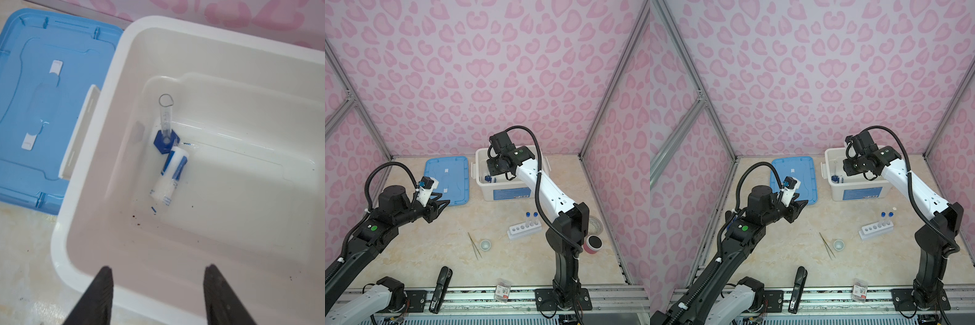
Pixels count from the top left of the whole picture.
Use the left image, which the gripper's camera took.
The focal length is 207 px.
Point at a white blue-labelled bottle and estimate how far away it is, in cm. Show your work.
Pixel: (171, 172)
Edge pixels: (158, 202), (183, 149)
Size in pixels = √((183 − 158)² + (202 − 149)²) = 59 px
Real size ≈ 8.4 cm
Distance from the camera = focal length × real size / size in pixels = 207 × 8.4 / 59 = 29.5 cm
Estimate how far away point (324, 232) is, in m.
0.289
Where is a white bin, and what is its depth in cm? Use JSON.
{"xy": [278, 67], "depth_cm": 20.1}
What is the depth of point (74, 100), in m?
0.371
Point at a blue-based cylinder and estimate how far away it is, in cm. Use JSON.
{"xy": [164, 125], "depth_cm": 30.4}
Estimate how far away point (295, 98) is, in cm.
23.1
